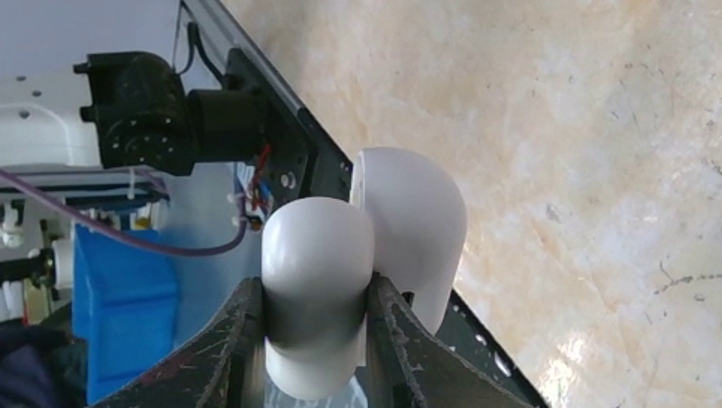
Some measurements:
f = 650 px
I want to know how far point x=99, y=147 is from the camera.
47.4 cm
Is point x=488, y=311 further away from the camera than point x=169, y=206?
nope
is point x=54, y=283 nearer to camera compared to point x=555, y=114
nope
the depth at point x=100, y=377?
85.2 cm
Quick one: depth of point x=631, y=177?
25.9 cm
